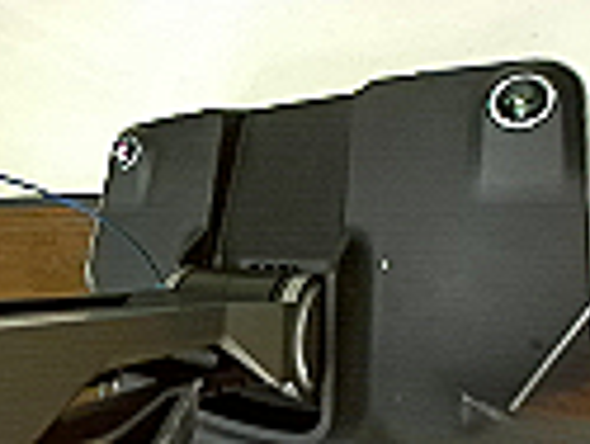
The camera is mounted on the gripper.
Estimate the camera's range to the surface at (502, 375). 40.4 centimetres.
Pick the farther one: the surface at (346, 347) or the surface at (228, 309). The surface at (346, 347).
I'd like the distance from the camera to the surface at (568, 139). 42.1 centimetres.
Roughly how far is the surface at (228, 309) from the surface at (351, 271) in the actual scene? 17.2 centimetres.
